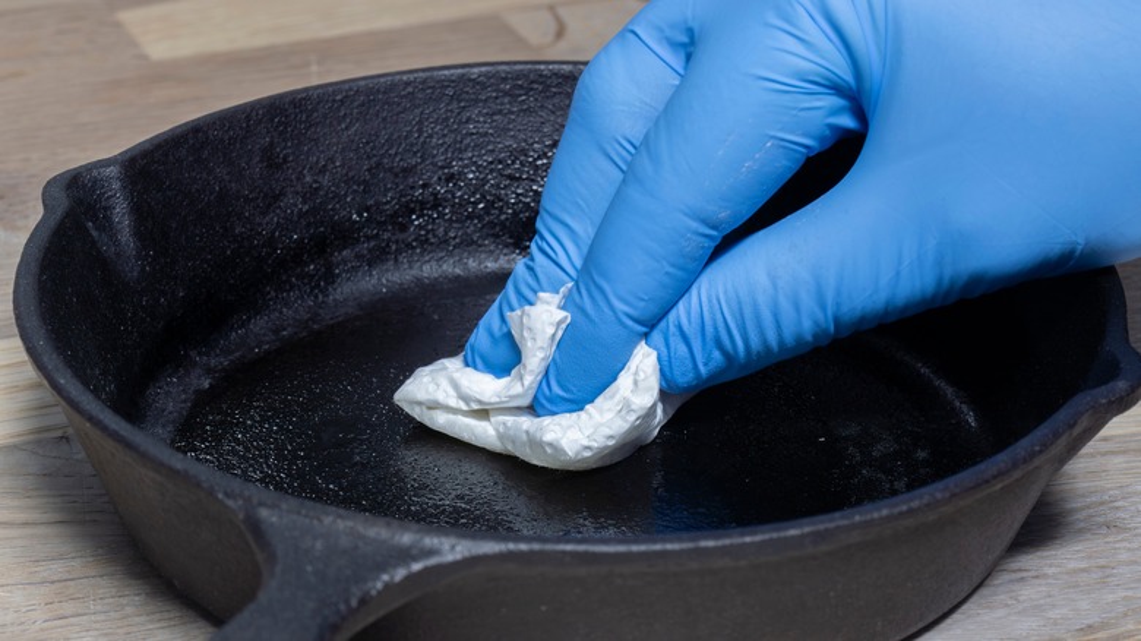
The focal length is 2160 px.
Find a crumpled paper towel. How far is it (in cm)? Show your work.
Location: (514, 395)
Edges: (400, 390), (672, 410)
Size in pixels = √((672 − 400)² + (410 − 390)²) = 273 px
Real size ≈ 5.3 cm
Depth = focal length × real size ÷ size in pixels = 2160 × 5.3 ÷ 273 = 41.9 cm
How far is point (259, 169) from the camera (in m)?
0.484
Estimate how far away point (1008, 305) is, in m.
0.446
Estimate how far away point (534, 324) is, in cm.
41.8
